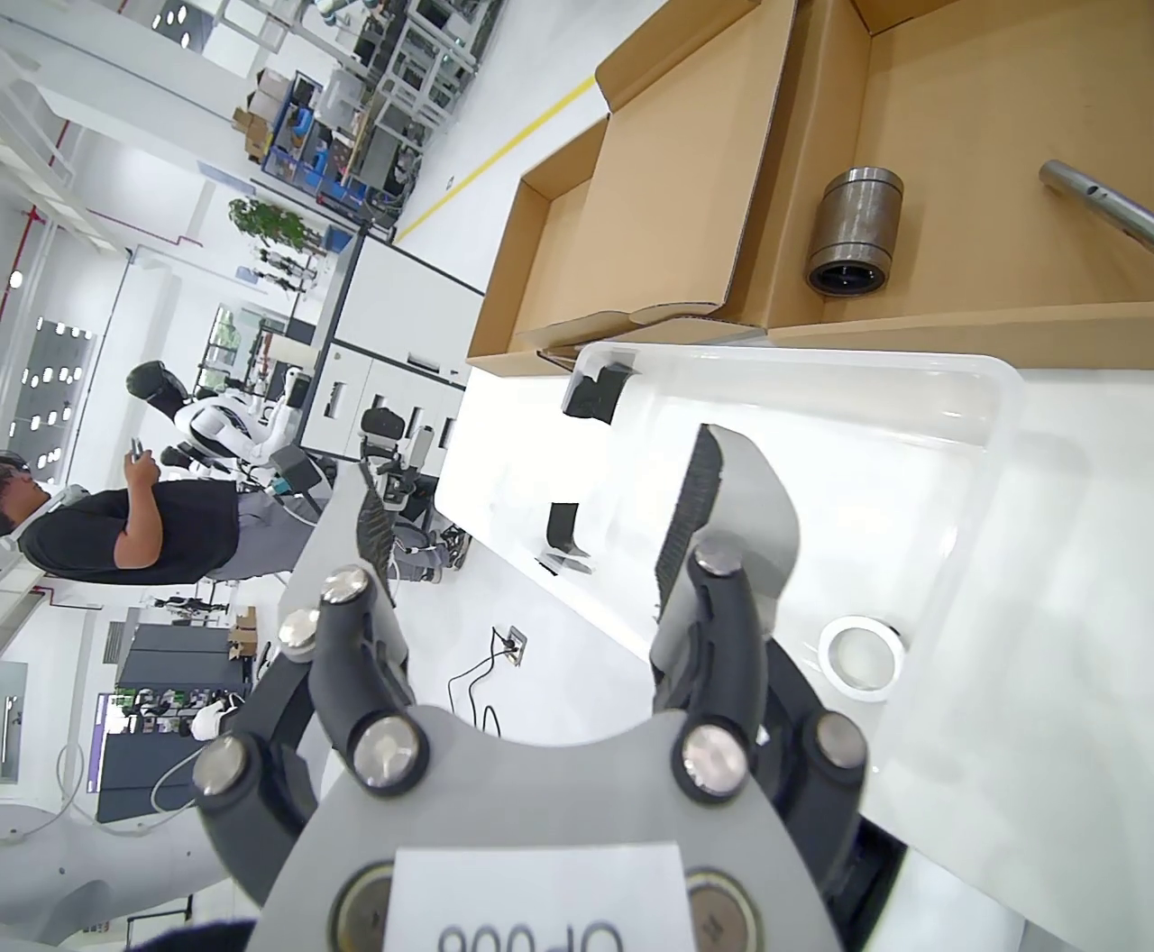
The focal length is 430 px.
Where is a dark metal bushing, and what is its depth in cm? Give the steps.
Position in the image: (856, 233)
Edges: (841, 297), (868, 166)
Span in the image = √((868 - 841)² + (297 - 166)²) = 134 px
True span ≈ 8.8 cm
Distance from the camera = focal length × true span / span in the image = 430 × 8.8 / 134 = 28.2 cm
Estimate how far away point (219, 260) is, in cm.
506.5
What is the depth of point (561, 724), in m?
1.474
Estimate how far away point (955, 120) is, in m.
0.276
